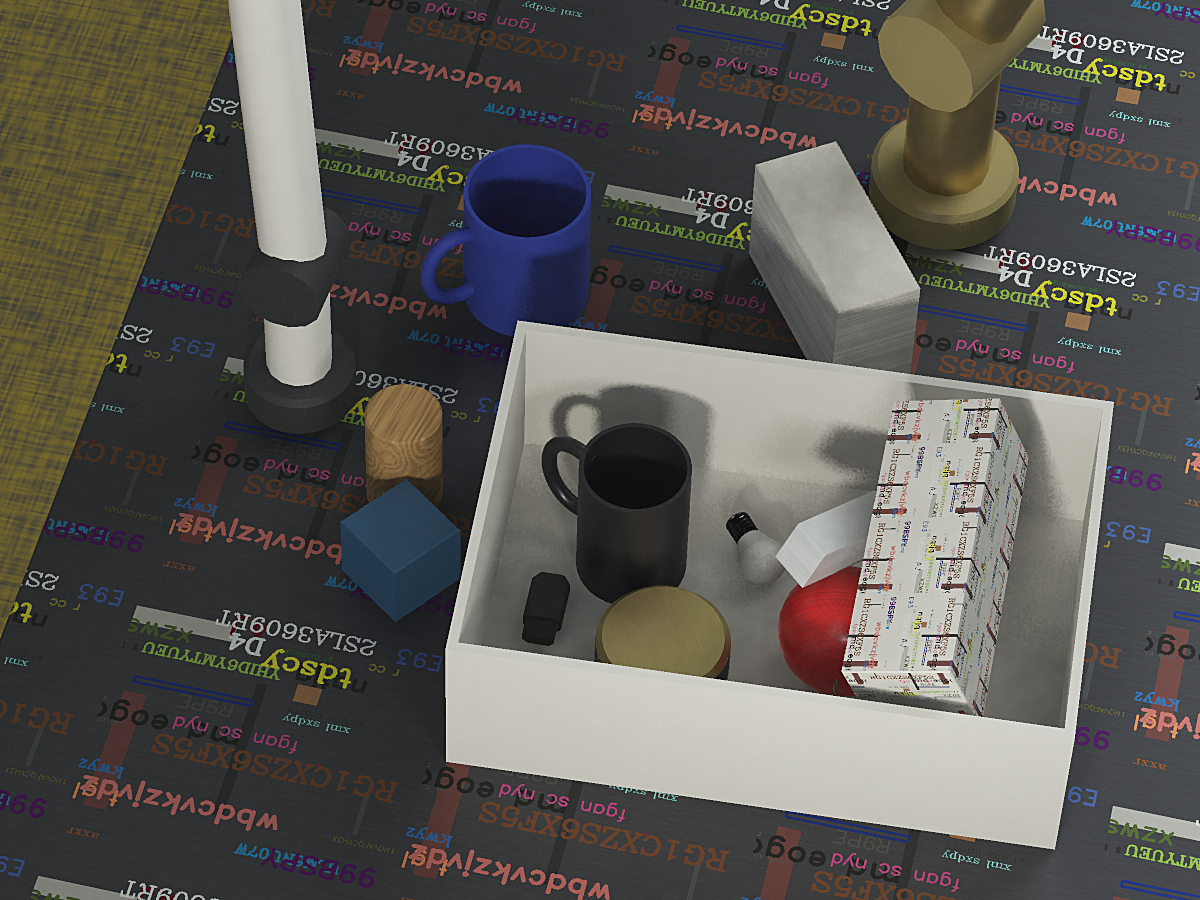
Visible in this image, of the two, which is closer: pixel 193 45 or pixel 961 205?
pixel 961 205

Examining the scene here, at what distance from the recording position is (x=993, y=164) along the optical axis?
10.489ft

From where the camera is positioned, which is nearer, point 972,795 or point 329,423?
point 972,795

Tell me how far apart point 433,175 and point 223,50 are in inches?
53.85

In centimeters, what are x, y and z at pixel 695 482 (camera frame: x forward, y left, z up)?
(306.5, -6.2, -2.1)

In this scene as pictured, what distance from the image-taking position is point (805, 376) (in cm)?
298.2

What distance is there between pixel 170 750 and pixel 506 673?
23.3 centimetres

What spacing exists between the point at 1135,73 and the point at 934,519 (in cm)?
55.7

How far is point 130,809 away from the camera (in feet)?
9.526

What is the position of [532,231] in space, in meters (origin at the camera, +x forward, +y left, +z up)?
(3.178, 0.045, 0.147)

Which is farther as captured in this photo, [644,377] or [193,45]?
[193,45]

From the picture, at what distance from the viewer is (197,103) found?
4.514m

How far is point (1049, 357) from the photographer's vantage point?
314.0cm

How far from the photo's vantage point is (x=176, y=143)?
4482mm

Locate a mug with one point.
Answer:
(520, 240)

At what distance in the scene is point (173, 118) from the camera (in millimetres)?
4501

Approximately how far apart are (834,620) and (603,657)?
0.486ft

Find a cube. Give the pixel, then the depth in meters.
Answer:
(401, 549), 2.963 meters

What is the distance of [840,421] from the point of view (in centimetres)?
301.2
